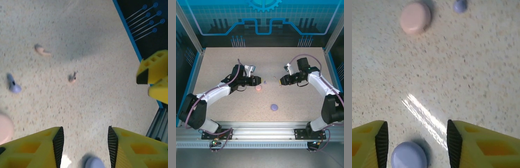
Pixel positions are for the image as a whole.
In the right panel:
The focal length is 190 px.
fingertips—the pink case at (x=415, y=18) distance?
19.8 cm
